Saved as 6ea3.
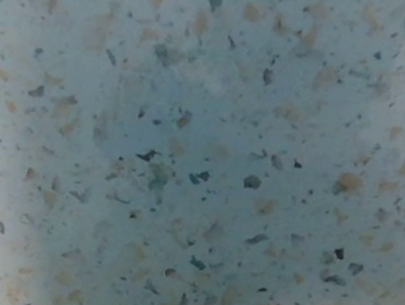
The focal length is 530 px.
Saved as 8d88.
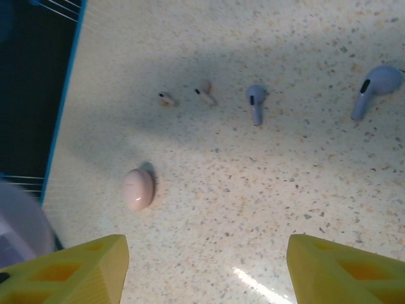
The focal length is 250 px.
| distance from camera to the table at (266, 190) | 189 mm |
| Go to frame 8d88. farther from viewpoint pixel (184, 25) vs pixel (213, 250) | pixel (184, 25) |
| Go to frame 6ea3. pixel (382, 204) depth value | 75 mm |
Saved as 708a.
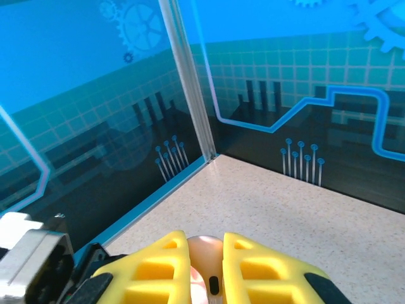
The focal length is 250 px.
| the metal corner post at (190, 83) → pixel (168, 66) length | 92 mm |
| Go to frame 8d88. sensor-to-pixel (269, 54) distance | 204 mm |
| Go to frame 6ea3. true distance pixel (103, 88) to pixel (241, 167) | 23 mm |
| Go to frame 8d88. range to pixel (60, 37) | 631 mm |
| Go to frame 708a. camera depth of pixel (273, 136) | 733 mm |
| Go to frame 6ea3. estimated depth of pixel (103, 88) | 79 mm |
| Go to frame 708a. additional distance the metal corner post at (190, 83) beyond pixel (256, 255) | 762 mm |
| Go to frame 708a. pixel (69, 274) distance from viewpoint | 170 mm |
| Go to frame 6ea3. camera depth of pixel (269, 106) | 75 mm |
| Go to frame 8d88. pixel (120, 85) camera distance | 393 mm |
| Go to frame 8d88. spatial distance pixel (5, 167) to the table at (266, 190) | 686 mm |
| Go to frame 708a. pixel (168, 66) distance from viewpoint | 785 mm |
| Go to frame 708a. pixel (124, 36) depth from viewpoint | 668 mm |
